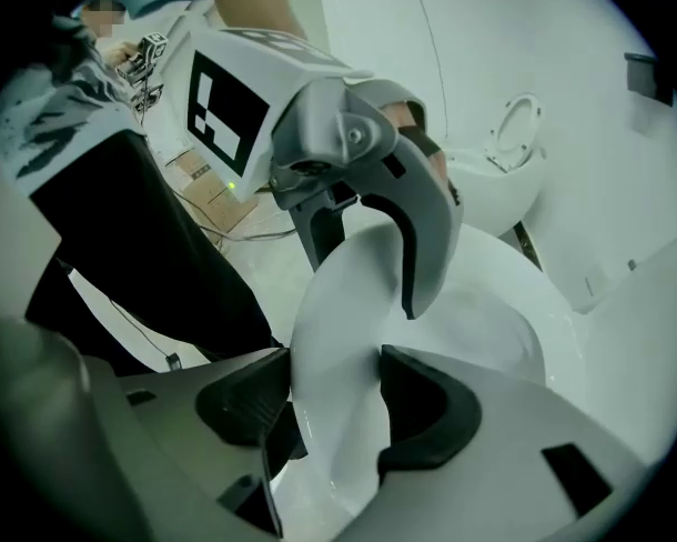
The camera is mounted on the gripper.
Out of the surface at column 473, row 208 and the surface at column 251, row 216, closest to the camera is the surface at column 473, row 208.
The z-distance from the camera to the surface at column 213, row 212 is 105.7 cm.
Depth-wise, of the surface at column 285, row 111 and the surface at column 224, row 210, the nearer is the surface at column 285, row 111.
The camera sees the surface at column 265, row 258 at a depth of 97.1 cm.
